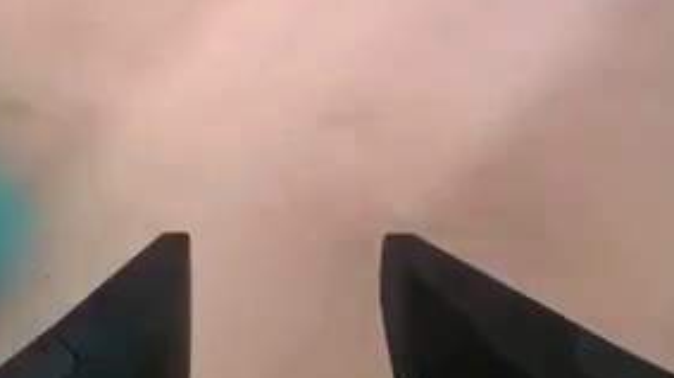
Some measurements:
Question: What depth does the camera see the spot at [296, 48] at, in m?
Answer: Its depth is about 0.244 metres.

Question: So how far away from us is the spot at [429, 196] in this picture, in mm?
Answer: 244 millimetres.

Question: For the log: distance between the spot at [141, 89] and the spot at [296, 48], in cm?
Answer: That's roughly 5.3 centimetres.

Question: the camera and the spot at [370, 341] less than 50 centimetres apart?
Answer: Yes

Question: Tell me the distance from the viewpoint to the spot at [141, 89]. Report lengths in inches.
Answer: Its depth is about 9.7 inches.

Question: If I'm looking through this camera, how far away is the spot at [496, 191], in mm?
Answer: The spot at [496, 191] sits about 243 millimetres away.

